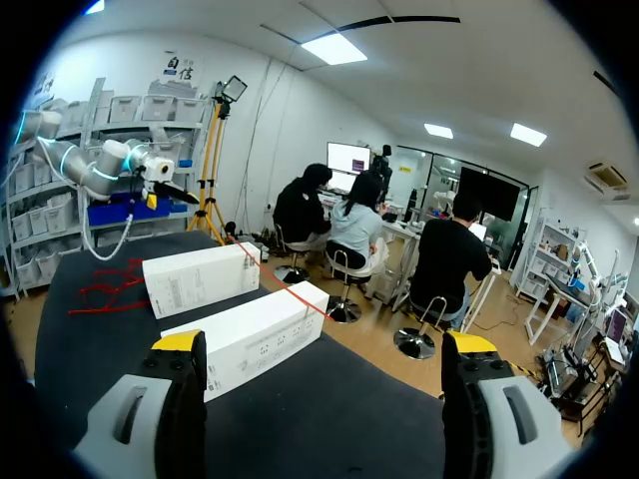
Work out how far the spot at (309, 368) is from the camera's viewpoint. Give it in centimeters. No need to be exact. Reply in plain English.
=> Relative to the camera, the spot at (309, 368) sits at a depth of 32 centimeters.
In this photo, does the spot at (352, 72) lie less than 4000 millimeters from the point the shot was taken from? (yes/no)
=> yes
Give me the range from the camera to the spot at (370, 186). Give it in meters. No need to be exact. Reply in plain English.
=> The estimated depth of the spot at (370, 186) from the camera is 1.32 meters.
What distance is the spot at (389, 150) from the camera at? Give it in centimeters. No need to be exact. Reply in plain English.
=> The spot at (389, 150) has a depth from the camera of 316 centimeters.
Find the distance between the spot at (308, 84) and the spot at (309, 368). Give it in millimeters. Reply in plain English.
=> Measured in 3D, the distance from the spot at (308, 84) to the spot at (309, 368) is 3575 millimeters.
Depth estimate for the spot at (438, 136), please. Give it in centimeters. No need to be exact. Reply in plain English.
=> Relative to the camera, the spot at (438, 136) sits at a depth of 396 centimeters.
